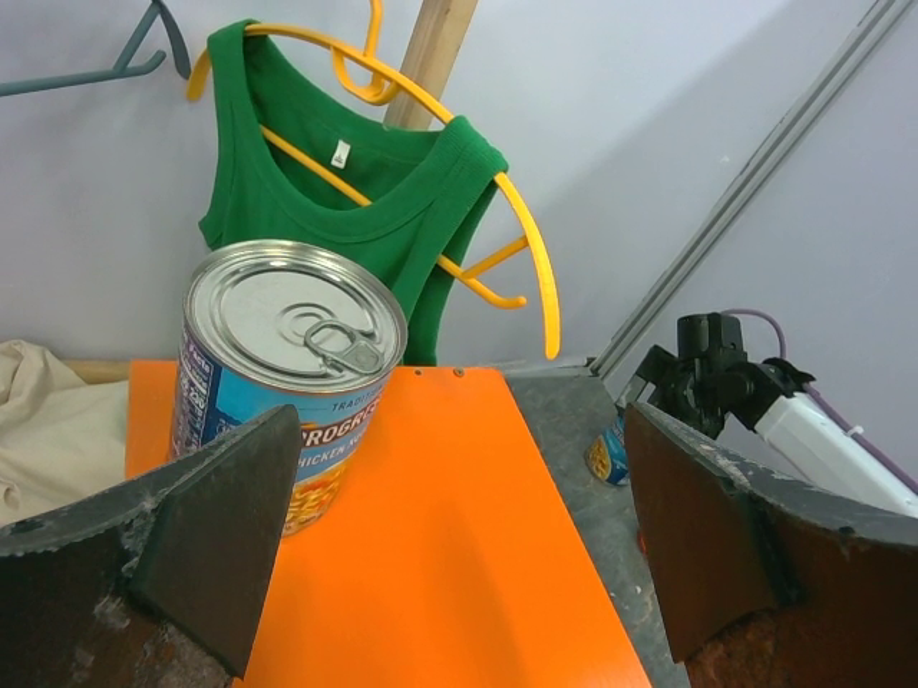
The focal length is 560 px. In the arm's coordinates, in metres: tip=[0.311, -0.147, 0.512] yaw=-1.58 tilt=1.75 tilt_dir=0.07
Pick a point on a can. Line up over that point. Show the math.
Can: pixel (289, 323)
Spot straight below the gripper: (324, 642)
Gap right in the image ≈ -0.053 m
Gap up in the image ≈ 0.068 m
Image right, in the arm's axes = (cos(yaw), sin(yaw)) = (cos(-1.58), sin(-1.58)) = (-0.009, -1.000)
Image up, in the arm's axes = (-sin(yaw), cos(yaw)) = (1.000, -0.009)
Move = gap right × image right + gap up × image up = -0.053 × (-0.009, -1.000) + 0.068 × (1.000, -0.009) = (0.068, 0.052) m
New position = tip + move = (0.311, -0.147) + (0.068, 0.052) = (0.379, -0.095) m
Distance to move = √(0.068² + 0.052²) = 0.086 m
Lined up before the move (within 0.02 m)? 0.086 ≥ 0.02, so no
